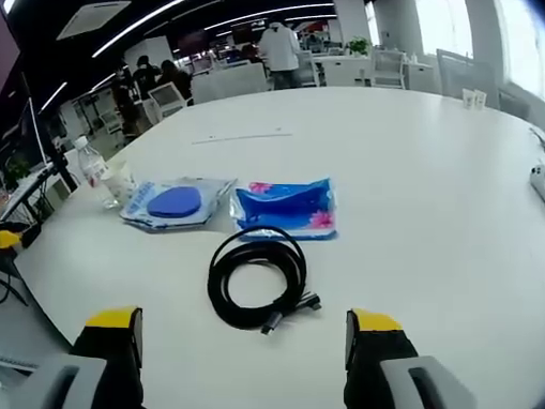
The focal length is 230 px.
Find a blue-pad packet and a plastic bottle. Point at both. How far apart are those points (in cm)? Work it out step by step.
Blue-pad packet: at (299, 209), depth: about 29.3 cm
Plastic bottle: at (96, 171), depth: about 41.3 cm
Gap in the image plane: about 40.0 cm
Depth gap = 41.3 - 29.3 = 12.0 cm
Straight-line distance = sqrt(gap in the image plane^2 + depth gap^2) = sqrt(40.0^2 + 12.0^2) = 41.8 cm
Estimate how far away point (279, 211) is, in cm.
29.8
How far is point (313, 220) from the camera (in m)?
0.281
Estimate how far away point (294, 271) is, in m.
0.225
